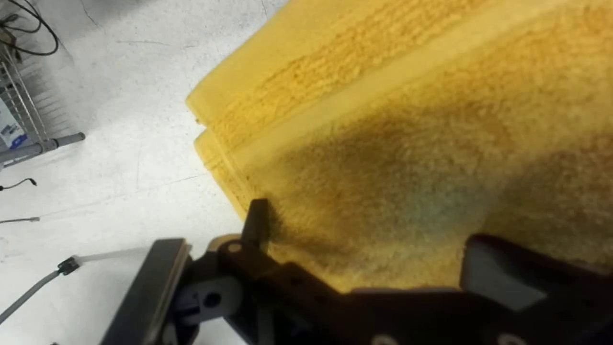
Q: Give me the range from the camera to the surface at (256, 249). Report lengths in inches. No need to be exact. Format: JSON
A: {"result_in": 4}
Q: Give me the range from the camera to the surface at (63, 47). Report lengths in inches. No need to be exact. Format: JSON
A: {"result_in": 40}
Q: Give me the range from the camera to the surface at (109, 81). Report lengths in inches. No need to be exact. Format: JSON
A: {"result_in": 39}
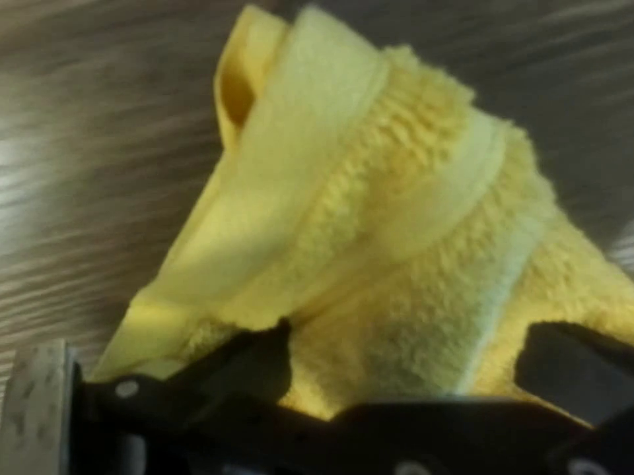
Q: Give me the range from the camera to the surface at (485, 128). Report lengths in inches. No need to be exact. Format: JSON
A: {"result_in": 4}
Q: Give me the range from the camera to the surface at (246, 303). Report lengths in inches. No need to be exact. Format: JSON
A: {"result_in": 5}
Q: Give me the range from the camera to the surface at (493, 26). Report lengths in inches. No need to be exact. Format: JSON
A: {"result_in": 5}
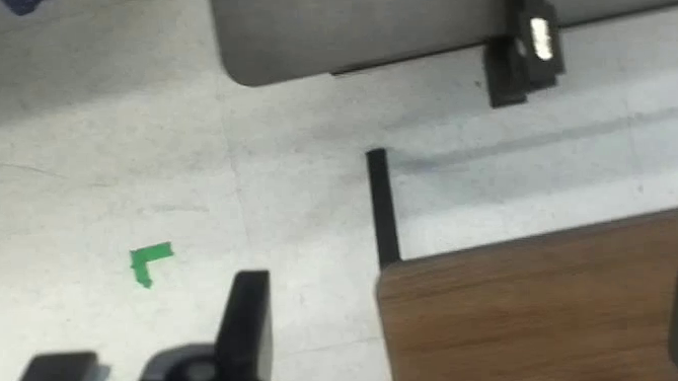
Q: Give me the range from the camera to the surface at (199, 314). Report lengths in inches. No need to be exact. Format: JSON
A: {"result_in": 49}
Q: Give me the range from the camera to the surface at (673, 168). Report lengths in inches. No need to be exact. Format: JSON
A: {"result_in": 45}
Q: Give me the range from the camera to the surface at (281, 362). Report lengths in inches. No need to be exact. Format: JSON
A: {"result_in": 48}
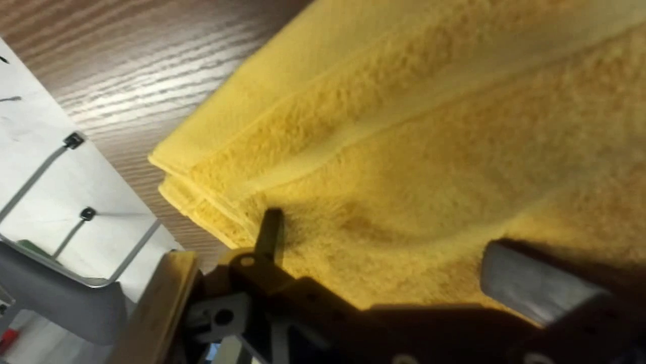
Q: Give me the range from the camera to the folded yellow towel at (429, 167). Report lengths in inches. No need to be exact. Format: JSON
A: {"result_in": 5}
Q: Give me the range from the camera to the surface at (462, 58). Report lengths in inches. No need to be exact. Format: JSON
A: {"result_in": 4}
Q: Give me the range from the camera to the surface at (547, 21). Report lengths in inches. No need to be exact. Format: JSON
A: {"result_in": 4}
